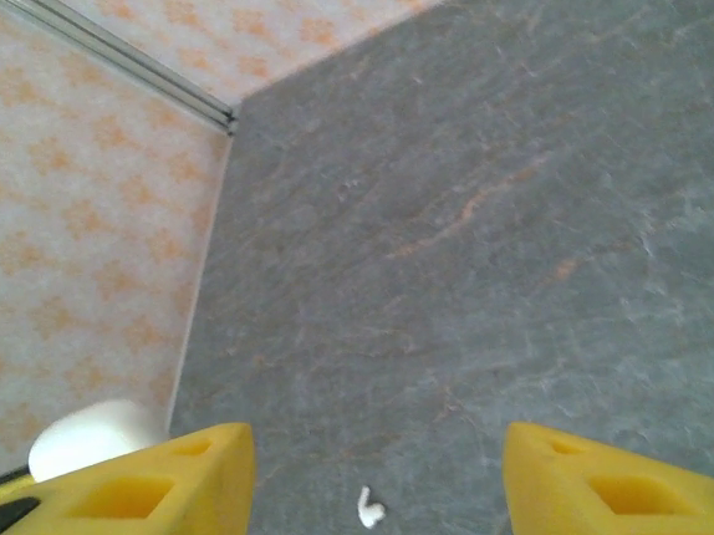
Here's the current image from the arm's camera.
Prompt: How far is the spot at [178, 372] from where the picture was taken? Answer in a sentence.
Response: The spot at [178, 372] appears at a camera distance of 0.729 m.

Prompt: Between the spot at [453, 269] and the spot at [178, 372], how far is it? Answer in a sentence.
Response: A string stretched from the spot at [178, 372] to the spot at [453, 269] would measure 0.475 m.

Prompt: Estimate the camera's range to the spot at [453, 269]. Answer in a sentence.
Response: In this image, the depth of the spot at [453, 269] is roughly 0.452 m.

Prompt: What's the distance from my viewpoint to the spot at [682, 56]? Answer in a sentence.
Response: The distance from the camera to the spot at [682, 56] is 0.366 m.

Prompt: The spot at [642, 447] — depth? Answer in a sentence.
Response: The spot at [642, 447] is at a depth of 0.314 m.

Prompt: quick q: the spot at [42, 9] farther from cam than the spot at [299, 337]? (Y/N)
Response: Y

